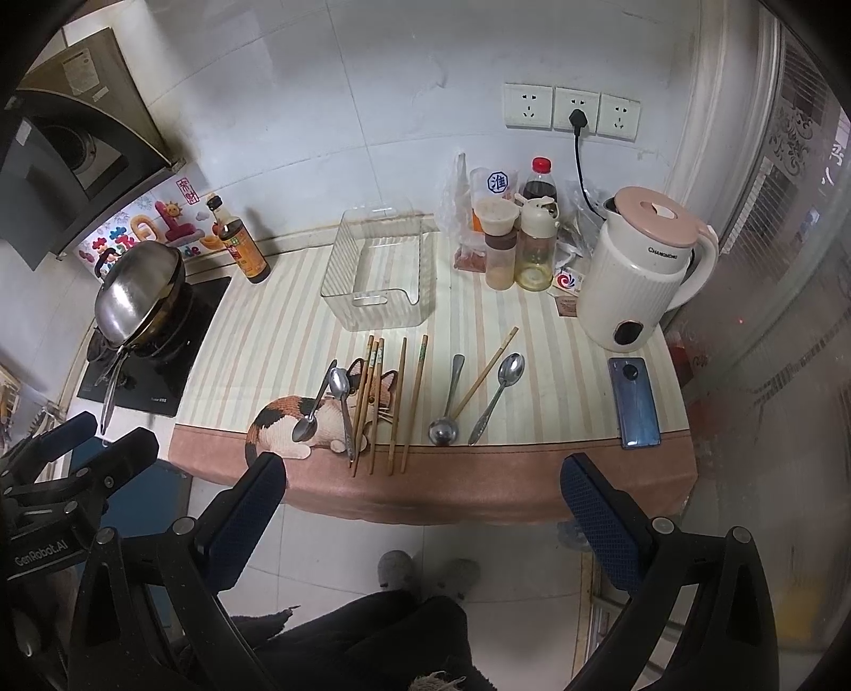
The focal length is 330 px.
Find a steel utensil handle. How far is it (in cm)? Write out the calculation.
Pixel: (485, 416)
Opposite edges: (469, 445), (503, 385)
Apparent size = √((503 - 469)² + (445 - 385)²) = 69 px
True size ≈ 10.5 cm
Distance = focal length · true size / apparent size = 330 · 10.5 / 69 = 50.2 cm
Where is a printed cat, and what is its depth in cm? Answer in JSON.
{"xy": [270, 432], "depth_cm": 50.8}
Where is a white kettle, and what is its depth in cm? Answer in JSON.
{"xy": [648, 236], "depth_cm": 30.4}
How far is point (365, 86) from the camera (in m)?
0.410
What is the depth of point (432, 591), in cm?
95.4
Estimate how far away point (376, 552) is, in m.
1.055
